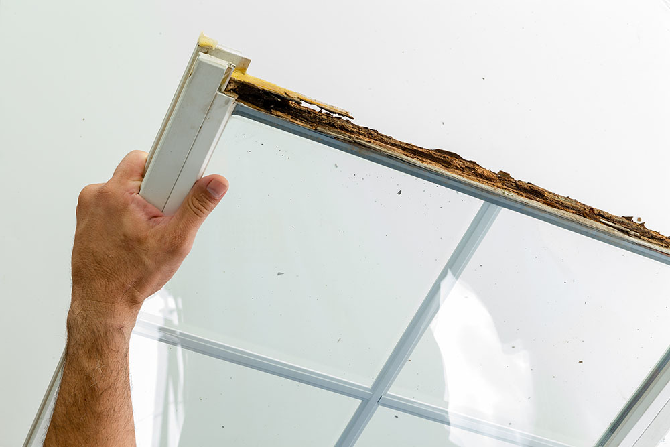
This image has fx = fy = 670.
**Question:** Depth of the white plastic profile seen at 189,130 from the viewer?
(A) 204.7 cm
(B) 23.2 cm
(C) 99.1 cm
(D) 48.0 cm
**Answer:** (D) 48.0 cm

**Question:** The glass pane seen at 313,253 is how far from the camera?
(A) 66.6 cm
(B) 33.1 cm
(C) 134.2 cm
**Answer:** (A) 66.6 cm

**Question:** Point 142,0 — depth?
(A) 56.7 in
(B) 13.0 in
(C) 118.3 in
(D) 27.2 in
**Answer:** (D) 27.2 in

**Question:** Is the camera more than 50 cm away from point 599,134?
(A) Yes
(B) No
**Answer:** (A) Yes

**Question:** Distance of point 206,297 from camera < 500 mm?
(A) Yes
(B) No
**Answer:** (B) No

